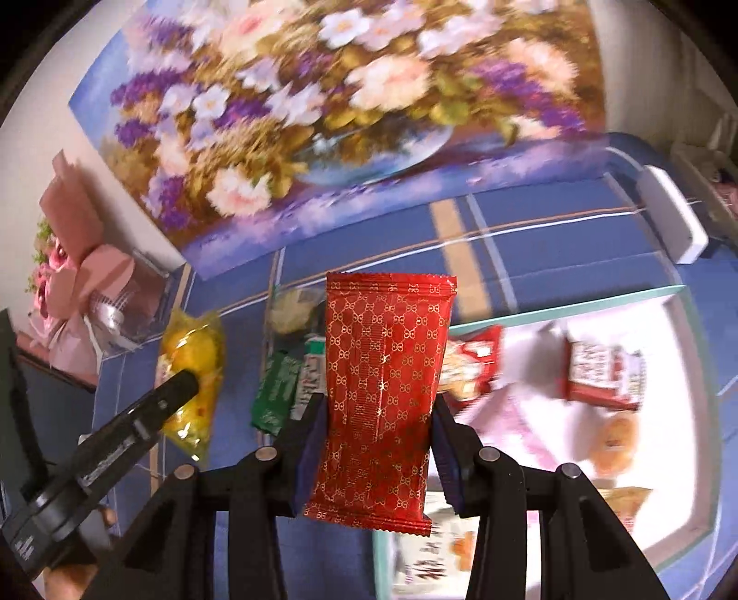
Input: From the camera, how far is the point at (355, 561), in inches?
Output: 7 in
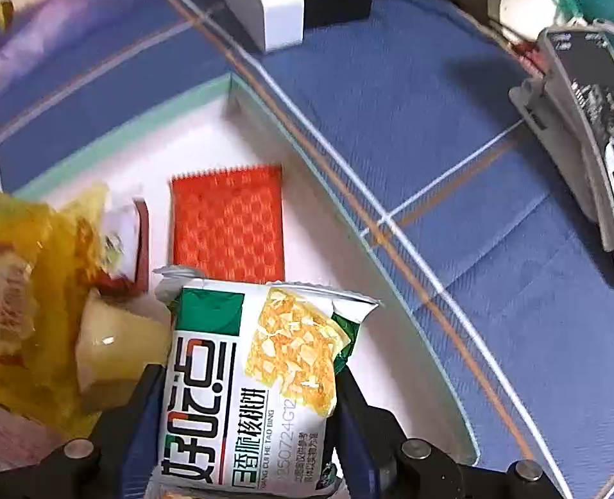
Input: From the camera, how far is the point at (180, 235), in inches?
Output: 8 in
